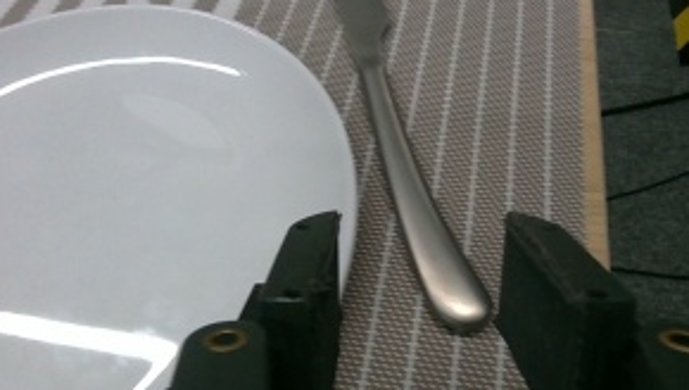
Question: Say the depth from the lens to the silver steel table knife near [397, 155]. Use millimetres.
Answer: 188 millimeters

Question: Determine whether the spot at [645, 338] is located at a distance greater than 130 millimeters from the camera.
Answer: no

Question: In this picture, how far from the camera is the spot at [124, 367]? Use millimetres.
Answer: 152 millimeters

